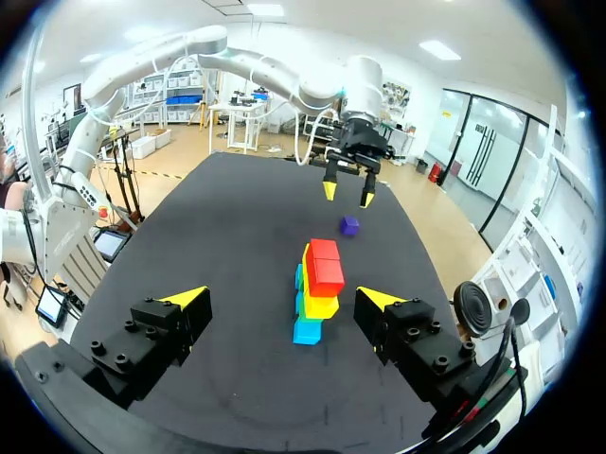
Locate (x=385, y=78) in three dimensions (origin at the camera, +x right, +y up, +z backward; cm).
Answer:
(193.5, 290.5, -298.3)

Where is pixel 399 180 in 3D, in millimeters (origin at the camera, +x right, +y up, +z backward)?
(1781, 673, -2918)

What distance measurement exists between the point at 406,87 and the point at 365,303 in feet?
15.49

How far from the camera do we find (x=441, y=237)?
1831 millimetres

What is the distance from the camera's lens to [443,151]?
3254mm

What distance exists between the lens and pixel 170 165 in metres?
2.09

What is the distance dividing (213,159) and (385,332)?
0.68m

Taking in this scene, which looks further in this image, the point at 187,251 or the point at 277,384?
the point at 187,251

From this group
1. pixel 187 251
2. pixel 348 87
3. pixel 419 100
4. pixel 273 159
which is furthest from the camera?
pixel 419 100

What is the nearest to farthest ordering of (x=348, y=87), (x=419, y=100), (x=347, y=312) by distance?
(x=347, y=312)
(x=348, y=87)
(x=419, y=100)

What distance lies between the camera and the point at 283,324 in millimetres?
251

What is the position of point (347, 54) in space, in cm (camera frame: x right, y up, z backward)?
(108.9, 319.5, -272.2)

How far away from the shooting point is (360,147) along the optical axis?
370 mm

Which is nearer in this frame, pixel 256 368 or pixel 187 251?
pixel 256 368

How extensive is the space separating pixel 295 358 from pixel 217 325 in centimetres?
11.3

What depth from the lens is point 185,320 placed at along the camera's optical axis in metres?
0.08

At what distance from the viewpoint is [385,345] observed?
0.06 meters

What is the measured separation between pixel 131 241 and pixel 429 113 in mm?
5136

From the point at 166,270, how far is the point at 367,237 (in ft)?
1.36

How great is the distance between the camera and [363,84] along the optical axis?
35.6 cm

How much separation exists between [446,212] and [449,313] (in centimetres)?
294.3

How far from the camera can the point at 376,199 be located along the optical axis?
1.939ft

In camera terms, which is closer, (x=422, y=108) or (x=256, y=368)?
(x=256, y=368)
